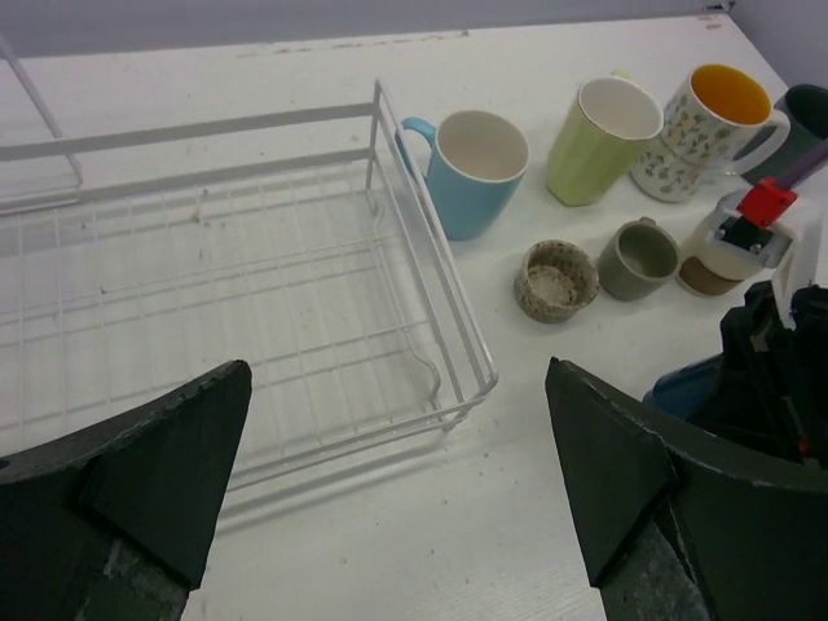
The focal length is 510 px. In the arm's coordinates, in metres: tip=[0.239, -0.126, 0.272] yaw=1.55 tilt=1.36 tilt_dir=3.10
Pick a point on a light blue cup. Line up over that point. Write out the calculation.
Light blue cup: pixel (479, 162)
Going straight down, the gripper lands at: (356, 519)
Gap right in the image ≈ 0.088 m
Gap up in the image ≈ 0.294 m
Image right, in the arm's axes = (cos(yaw), sin(yaw)) = (cos(1.55), sin(1.55)) = (0.021, 1.000)
Image up, in the arm's axes = (-sin(yaw), cos(yaw)) = (-1.000, 0.021)
Move = gap right × image right + gap up × image up = 0.088 × (0.021, 1.000) + 0.294 × (-1.000, 0.021) = (-0.292, 0.094) m
Goal = tip + move = (0.239, -0.126) + (-0.292, 0.094) = (-0.053, -0.032) m
Length of the move = √((-0.292)² + 0.094²) = 0.307 m
Lined up to begin with (within 0.02 m)? 0.307 ≥ 0.02, so no
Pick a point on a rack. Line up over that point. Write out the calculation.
Rack: pixel (303, 265)
Going straight down, the gripper lands at: (356, 519)
Gap right in the image ≈ -0.062 m
Gap up in the image ≈ 0.214 m
Image right, in the arm's axes = (cos(yaw), sin(yaw)) = (cos(1.55), sin(1.55)) = (0.021, 1.000)
Image up, in the arm's axes = (-sin(yaw), cos(yaw)) = (-1.000, 0.021)
Move = gap right × image right + gap up × image up = -0.062 × (0.021, 1.000) + 0.214 × (-1.000, 0.021) = (-0.215, -0.058) m
Goal = tip + move = (0.239, -0.126) + (-0.215, -0.058) = (0.024, -0.184) m
Length of the move = √((-0.215)² + (-0.058)²) = 0.223 m
Lined up to begin with (within 0.02 m)? 0.223 ≥ 0.02, so no
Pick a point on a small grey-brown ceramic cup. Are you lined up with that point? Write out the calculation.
Small grey-brown ceramic cup: pixel (639, 259)
Going straight down, the gripper lands at: (356, 519)
Gap right in the image ≈ 0.266 m
Gap up in the image ≈ 0.246 m
Image right, in the arm's axes = (cos(yaw), sin(yaw)) = (cos(1.55), sin(1.55)) = (0.021, 1.000)
Image up, in the arm's axes = (-sin(yaw), cos(yaw)) = (-1.000, 0.021)
Move = gap right × image right + gap up × image up = 0.266 × (0.021, 1.000) + 0.246 × (-1.000, 0.021) = (-0.240, 0.271) m
Goal = tip + move = (0.239, -0.126) + (-0.240, 0.271) = (-0.001, 0.145) m
Length of the move = √((-0.240)² + 0.271²) = 0.362 m
Lined up (within 0.02 m)? 0.362 ≥ 0.02, so no
